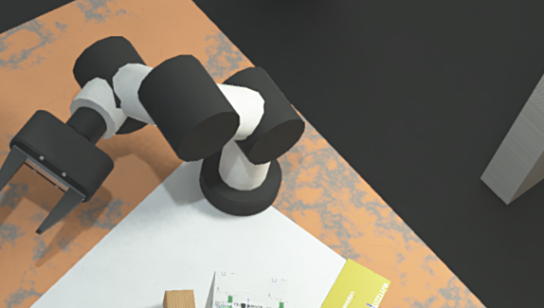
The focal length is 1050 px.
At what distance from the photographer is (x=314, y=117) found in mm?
2724

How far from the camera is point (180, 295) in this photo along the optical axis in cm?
138.0

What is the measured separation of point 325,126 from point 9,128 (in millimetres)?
1292

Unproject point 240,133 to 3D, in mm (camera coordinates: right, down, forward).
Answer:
(-41, -27, 1347)

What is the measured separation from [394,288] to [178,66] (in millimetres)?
467

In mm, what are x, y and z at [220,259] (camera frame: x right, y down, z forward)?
(-72, 147, 1467)

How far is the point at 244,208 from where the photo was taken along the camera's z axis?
149.4cm

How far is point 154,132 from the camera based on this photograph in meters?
1.575

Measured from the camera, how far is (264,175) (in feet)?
4.933

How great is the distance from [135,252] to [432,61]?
1647 mm

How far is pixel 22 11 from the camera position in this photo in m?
2.754

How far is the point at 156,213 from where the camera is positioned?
1.492m

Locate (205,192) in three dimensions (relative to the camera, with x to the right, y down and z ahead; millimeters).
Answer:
(-96, 56, 1511)

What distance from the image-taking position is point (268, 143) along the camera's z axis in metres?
1.383

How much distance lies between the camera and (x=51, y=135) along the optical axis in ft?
4.275
